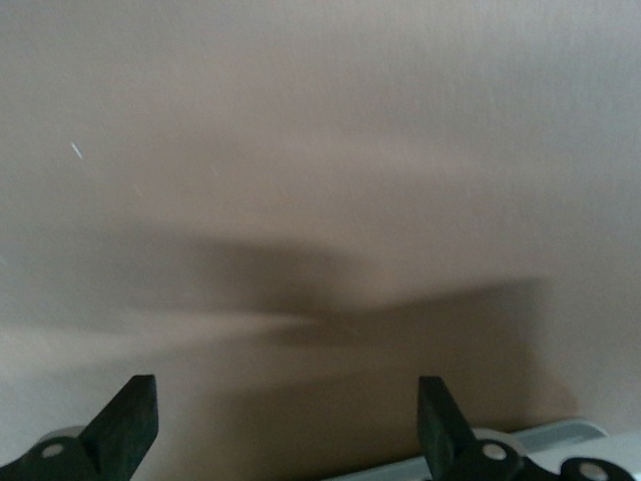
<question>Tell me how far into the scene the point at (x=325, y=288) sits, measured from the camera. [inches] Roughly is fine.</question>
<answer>Roughly 8 inches from the viewpoint.</answer>
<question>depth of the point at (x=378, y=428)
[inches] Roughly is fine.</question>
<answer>It's 10 inches away.</answer>
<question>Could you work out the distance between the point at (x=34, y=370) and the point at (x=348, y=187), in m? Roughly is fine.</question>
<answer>I get 0.17 metres.</answer>
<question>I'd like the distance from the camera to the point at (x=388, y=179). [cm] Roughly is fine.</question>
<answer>It's 17 centimetres away.</answer>
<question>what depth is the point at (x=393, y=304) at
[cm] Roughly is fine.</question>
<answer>20 centimetres.</answer>
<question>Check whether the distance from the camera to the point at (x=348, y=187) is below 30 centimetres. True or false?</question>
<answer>True</answer>
